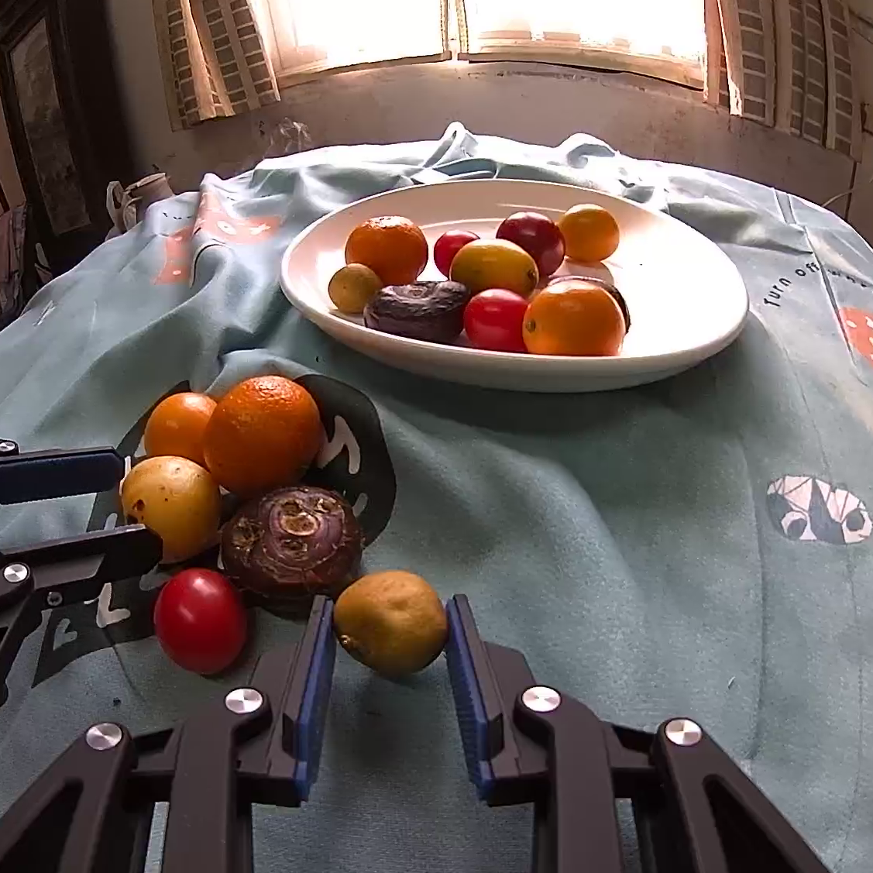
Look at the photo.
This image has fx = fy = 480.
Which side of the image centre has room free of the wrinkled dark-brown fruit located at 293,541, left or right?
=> Right
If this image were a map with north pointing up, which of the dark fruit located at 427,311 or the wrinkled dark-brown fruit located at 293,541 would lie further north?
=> The dark fruit
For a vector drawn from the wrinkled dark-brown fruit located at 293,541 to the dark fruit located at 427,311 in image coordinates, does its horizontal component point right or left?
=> Right
